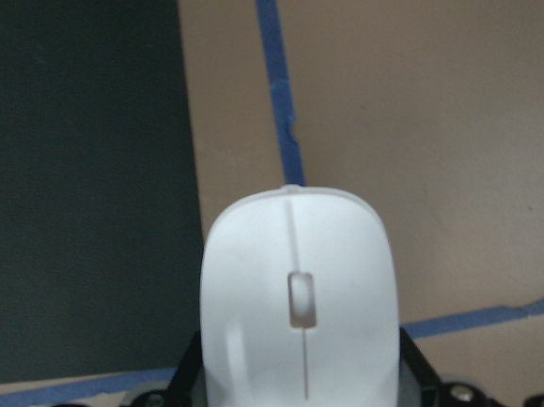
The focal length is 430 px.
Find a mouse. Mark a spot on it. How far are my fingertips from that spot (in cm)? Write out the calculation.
Where the fingertips would meet: pixel (299, 353), depth ≈ 16.0 cm
Mouse: pixel (298, 296), depth ≈ 12.4 cm
Ahead = object depth - fingertip depth = 12.4 - 16.0 = -3.6 cm
Right of the fingertips ≈ -0.3 cm
Down from the fingertips ≈ -2.9 cm
Straight-line distance = √(ahead² + right² + down²) = √((-3.6)² + (-0.3)² + (-2.9)²) = 4.6 cm
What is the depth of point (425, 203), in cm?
22.2
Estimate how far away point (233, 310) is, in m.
0.12
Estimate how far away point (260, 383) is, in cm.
12.5
